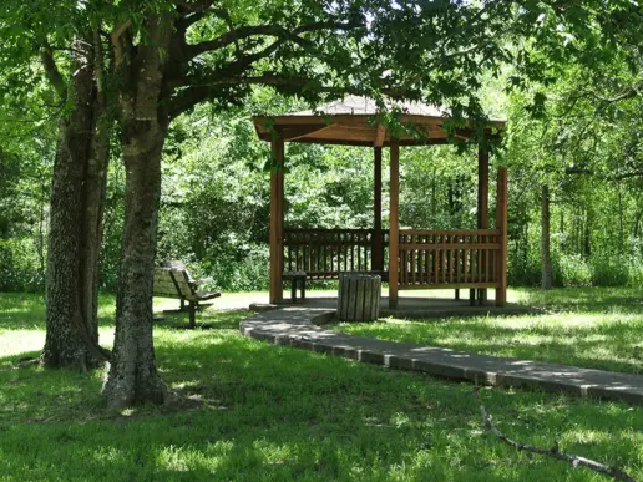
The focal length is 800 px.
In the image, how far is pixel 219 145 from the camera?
2376 cm

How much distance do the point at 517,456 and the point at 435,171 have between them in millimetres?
22245

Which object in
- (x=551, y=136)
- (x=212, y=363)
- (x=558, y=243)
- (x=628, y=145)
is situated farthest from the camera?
(x=558, y=243)

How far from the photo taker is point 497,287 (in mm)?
15561

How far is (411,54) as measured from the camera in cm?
639

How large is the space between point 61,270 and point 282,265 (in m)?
7.02

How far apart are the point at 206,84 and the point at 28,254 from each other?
19369 millimetres

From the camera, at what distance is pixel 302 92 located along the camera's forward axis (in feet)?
25.4

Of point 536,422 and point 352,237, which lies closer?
point 536,422

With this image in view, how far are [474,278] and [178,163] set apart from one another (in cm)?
1046

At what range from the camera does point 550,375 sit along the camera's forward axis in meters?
7.75

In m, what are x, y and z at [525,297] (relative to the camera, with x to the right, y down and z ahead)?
(5.04, 1.39, 19.89)

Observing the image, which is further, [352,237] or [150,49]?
[352,237]

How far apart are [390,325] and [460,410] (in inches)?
243

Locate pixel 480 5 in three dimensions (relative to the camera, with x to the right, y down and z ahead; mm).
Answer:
(1534, -2277, 7753)

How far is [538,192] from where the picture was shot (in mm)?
22465

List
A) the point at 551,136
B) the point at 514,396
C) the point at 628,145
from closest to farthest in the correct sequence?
the point at 514,396
the point at 551,136
the point at 628,145

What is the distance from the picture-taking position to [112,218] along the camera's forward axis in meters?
22.3

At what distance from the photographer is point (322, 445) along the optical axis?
5.52 m

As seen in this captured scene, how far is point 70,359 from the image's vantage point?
8.82 metres

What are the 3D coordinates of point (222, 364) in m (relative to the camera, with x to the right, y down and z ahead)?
(-1.15, 1.43, 9.17)

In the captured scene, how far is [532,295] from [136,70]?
15470 mm

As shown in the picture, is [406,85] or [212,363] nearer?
[406,85]
